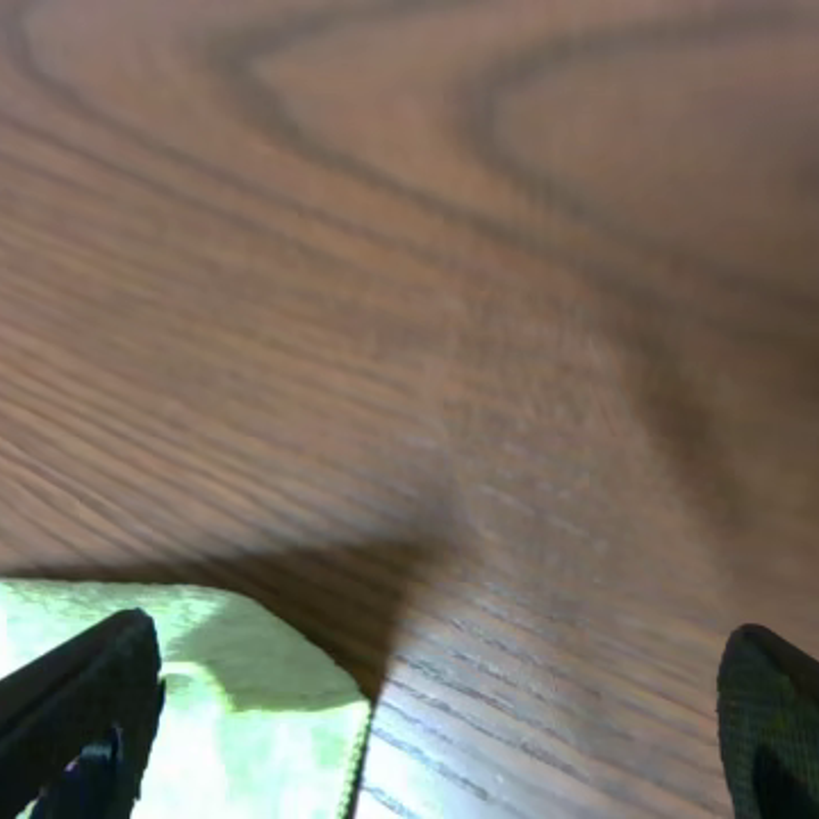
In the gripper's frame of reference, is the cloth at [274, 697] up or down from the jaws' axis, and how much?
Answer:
6.0 cm down
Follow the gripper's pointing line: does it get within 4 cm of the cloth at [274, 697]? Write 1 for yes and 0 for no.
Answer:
0
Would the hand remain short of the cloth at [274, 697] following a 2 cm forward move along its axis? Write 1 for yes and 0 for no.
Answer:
1
